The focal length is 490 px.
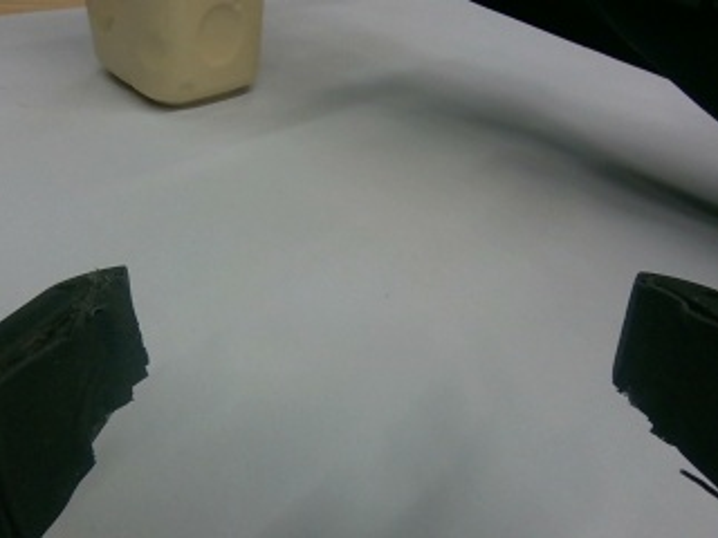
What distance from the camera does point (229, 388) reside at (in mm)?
161

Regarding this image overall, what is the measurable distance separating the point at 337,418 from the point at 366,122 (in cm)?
21.6

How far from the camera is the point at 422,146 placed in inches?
12.28

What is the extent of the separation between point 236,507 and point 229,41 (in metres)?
0.250

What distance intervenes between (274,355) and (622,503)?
0.125 meters

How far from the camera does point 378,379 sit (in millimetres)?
177

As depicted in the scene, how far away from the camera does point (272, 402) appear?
0.161 meters

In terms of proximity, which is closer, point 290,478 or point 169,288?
point 290,478

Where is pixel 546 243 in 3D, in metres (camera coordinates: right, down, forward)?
(0.098, -0.014, 0.261)

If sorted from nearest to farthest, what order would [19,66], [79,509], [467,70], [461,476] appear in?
[79,509], [461,476], [19,66], [467,70]

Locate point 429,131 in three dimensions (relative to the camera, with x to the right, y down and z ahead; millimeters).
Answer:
(47, -92, 329)

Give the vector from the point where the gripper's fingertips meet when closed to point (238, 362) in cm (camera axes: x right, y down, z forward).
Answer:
(-4.5, 2.5, 5.5)

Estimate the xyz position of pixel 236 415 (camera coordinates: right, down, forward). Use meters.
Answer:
(-0.040, 0.047, 0.155)

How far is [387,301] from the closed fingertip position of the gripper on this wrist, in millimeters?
93

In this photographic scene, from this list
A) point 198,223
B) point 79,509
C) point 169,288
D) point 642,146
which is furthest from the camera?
point 642,146

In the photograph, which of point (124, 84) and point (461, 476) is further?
point (124, 84)

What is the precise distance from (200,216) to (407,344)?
11.0cm

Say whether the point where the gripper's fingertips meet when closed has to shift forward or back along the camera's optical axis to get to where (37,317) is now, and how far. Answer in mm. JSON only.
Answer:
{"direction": "back", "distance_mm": 48}

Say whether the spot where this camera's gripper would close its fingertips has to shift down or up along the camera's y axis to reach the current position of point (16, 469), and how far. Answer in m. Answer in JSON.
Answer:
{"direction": "down", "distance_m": 0.017}

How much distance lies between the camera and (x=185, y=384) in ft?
0.520

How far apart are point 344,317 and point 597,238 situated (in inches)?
6.40

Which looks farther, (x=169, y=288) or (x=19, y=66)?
(x=19, y=66)

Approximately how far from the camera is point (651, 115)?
43.3cm

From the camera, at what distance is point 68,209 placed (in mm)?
206

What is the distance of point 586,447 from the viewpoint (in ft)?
0.576

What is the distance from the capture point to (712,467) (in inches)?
2.91

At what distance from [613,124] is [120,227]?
14.82 inches
